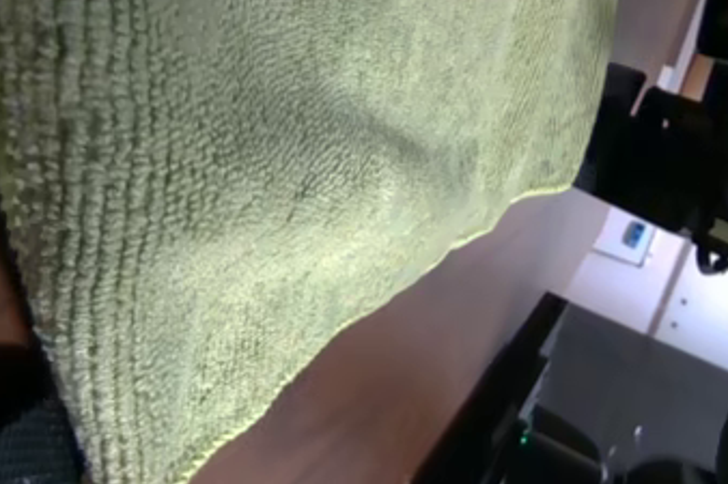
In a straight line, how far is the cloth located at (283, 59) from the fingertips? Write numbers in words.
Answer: two inches
